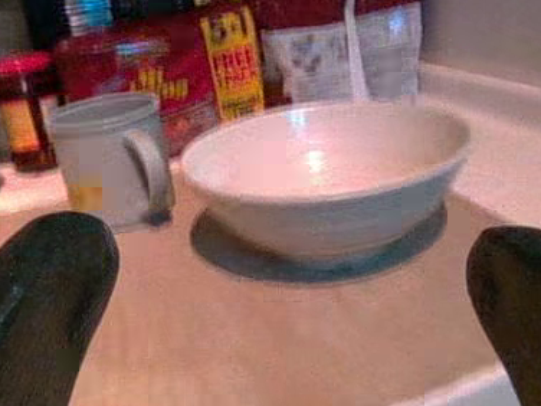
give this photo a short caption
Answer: white bowl and mug on a kitchen counter
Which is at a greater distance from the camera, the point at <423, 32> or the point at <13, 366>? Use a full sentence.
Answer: Of the pair the point at <423, 32> and the point at <13, 366>, the one farther out is the point at <423, 32>.
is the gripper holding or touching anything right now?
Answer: no, nothing between the fingers
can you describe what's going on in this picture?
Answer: a big white bowl sits on a light countertop next to a pale mug, with two dark gripper fingers at the edges of the view. behind them are a red package with a yellow strip, a whitish bag with a red top and a dark jar with a red lid. the picture is a bit blurry and grainy.
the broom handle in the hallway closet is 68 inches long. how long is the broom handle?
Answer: 68 inches
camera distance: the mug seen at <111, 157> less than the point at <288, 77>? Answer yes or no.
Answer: yes
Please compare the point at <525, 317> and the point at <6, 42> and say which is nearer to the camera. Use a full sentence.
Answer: In the comparison between the point at <525, 317> and the point at <6, 42>, the closer to the camera is the point at <525, 317>.
